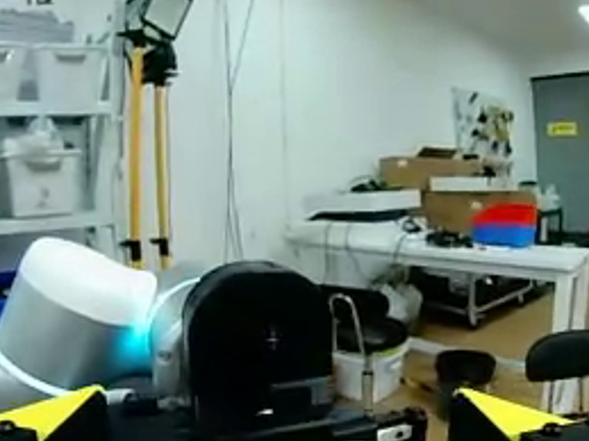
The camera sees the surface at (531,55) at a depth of 4.58 m.
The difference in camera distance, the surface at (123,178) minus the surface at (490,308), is -1.34 m.
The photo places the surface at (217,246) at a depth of 2.42 m.
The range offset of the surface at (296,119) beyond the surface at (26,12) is 0.92 m.
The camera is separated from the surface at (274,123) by 2.63 m.
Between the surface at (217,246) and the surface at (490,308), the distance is 1.94 m.
